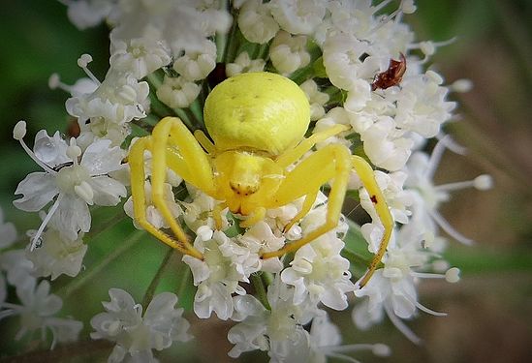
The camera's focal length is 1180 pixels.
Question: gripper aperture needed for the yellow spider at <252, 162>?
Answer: roughly 15 mm

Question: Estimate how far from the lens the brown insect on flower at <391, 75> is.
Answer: Looks like 78 mm.

